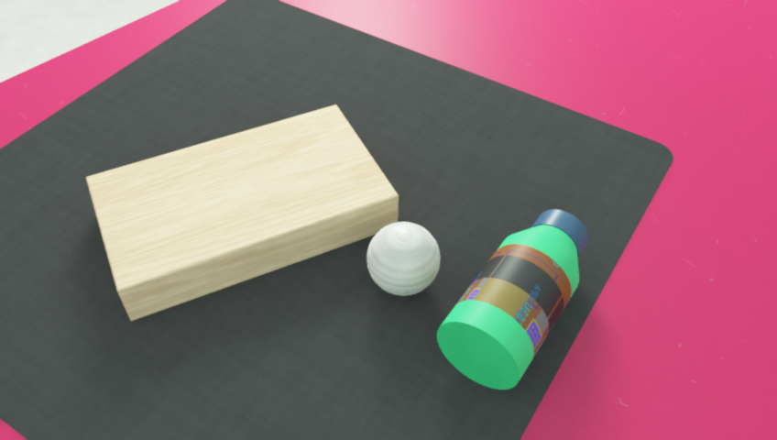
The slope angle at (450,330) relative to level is 90°.
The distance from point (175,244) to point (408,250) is 13 cm.
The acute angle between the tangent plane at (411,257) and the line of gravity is 52°.
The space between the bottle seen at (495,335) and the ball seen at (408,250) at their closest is 2 cm.
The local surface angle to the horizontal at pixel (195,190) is 0°.
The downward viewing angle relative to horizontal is 48°.
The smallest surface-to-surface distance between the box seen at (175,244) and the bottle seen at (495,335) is 7 cm.
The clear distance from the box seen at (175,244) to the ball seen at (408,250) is 2 cm.
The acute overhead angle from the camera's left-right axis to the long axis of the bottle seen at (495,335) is 56°.
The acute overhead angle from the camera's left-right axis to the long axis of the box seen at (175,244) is 26°.
